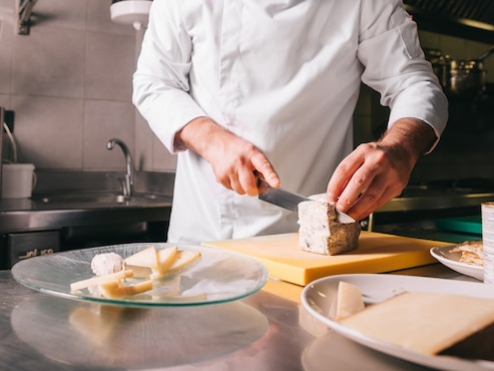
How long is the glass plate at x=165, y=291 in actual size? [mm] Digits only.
316
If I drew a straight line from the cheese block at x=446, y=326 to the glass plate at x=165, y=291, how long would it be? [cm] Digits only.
36.1
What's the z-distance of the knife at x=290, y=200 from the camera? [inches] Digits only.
49.7
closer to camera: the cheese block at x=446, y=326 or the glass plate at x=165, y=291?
cheese block
